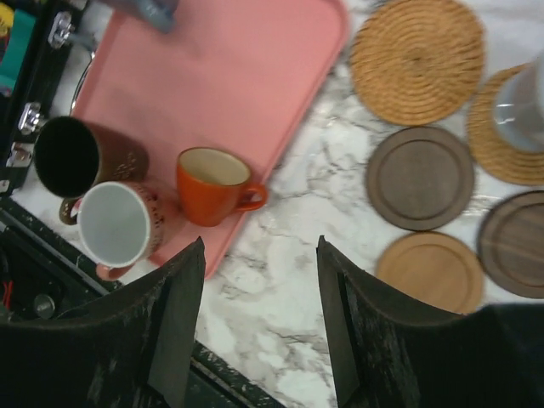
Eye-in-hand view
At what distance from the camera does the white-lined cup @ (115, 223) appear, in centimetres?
~28.4 cm.
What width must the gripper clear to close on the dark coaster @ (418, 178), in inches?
~3.5 in.
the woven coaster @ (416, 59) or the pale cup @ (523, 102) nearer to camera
The pale cup.
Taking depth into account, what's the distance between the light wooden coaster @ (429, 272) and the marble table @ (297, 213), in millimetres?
~128 mm.
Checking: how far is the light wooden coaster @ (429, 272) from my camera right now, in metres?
~0.291 m.
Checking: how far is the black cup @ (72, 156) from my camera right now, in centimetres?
~29.8 cm.
